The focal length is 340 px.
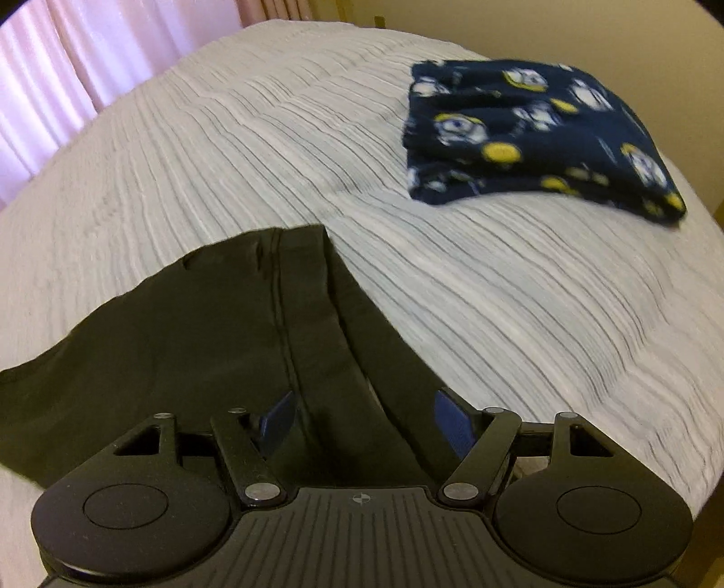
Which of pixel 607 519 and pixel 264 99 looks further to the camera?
pixel 264 99

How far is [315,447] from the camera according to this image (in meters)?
0.192

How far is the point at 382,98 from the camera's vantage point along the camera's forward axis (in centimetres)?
40.6

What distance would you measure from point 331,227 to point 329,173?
0.264 feet

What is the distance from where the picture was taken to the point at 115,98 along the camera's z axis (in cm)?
99.5

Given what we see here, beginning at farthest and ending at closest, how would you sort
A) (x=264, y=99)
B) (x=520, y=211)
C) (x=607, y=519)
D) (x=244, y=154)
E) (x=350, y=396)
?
1. (x=264, y=99)
2. (x=244, y=154)
3. (x=520, y=211)
4. (x=350, y=396)
5. (x=607, y=519)

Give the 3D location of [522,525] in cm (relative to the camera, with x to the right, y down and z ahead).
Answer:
(2.8, 3.7, 4.7)

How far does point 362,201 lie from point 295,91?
30.4 cm

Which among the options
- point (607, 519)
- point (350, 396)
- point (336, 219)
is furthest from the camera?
point (336, 219)

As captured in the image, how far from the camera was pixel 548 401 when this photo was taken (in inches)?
7.67

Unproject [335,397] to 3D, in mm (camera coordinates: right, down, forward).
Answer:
(-18, 51, 209)

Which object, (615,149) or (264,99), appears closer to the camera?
(615,149)

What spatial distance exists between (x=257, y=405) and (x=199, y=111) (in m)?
0.572

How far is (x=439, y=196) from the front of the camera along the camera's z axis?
296 millimetres

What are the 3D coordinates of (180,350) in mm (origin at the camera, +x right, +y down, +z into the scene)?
(-149, 28, 250)

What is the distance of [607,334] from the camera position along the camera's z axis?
0.204 m

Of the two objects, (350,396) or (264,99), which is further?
(264,99)

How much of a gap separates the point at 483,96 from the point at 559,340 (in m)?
0.249

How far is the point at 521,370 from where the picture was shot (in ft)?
0.681

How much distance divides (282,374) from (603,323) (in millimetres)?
234

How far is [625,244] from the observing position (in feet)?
0.763

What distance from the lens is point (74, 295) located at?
0.334 meters

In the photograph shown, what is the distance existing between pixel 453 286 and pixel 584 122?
23.5cm
